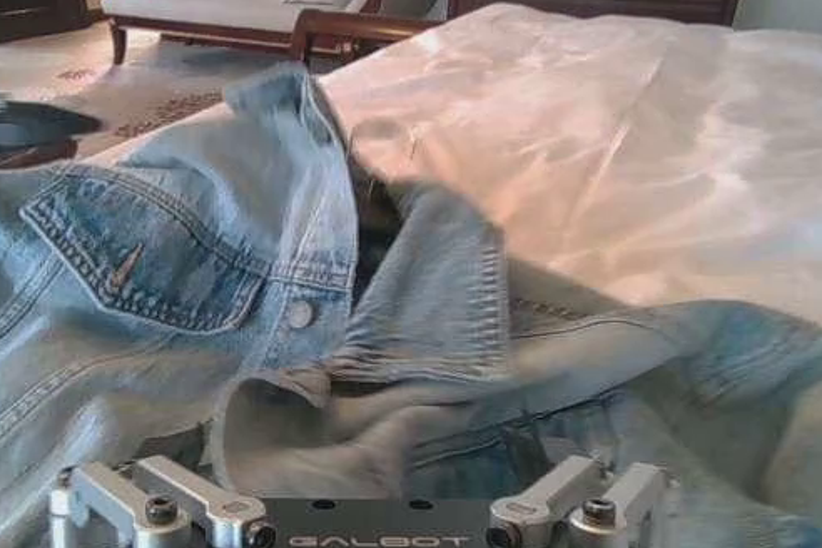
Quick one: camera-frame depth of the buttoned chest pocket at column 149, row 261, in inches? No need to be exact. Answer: 16 inches
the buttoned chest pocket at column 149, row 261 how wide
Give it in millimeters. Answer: 83 millimeters
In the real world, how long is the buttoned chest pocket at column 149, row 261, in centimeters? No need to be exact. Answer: 14 centimeters
